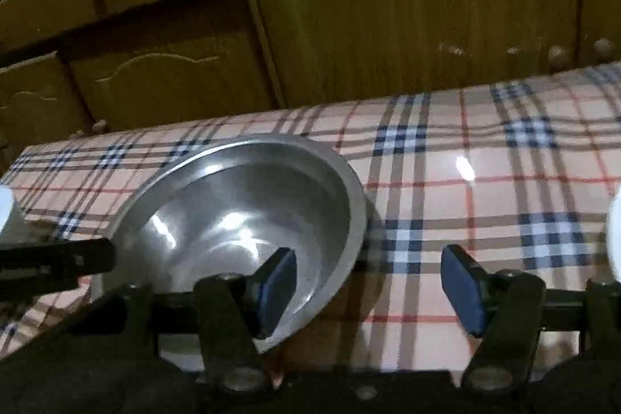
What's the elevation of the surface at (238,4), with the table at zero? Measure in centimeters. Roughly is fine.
The surface at (238,4) is 7 cm above the table.

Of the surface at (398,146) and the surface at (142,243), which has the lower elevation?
Of the surface at (398,146) and the surface at (142,243), the surface at (398,146) is lower.

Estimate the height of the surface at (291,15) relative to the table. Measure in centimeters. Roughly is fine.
Measured up from the table, the surface at (291,15) is at 4 cm.

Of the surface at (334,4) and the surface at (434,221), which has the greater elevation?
The one that's higher is the surface at (334,4).

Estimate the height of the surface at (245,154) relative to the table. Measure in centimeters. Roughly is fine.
The surface at (245,154) is 4 cm above the table.

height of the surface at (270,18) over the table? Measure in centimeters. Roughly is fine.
Relative to the table, the height of the surface at (270,18) is 4 cm.

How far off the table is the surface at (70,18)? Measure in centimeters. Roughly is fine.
Measured up from the table, the surface at (70,18) is at 12 cm.

